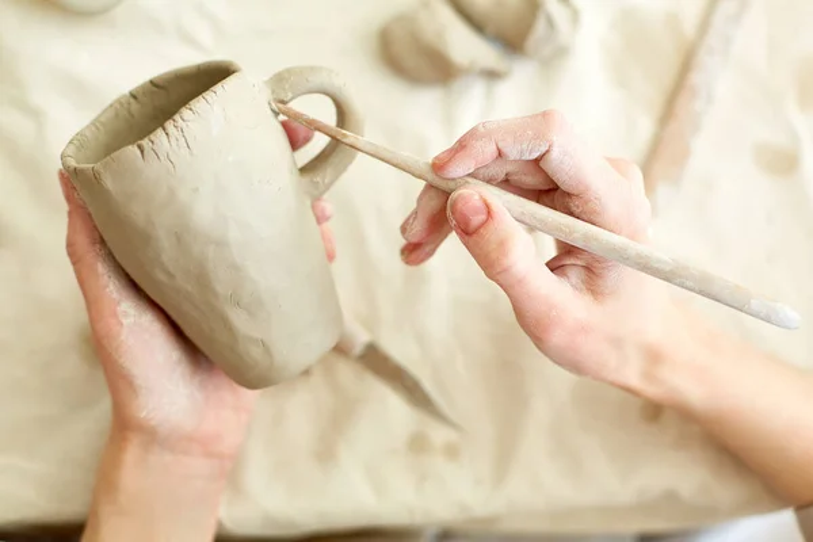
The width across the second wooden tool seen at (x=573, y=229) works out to 0.7 cm.
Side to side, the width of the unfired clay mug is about 9.9 cm.
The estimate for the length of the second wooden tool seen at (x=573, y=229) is 19.2 cm.
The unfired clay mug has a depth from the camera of 40.8 cm.
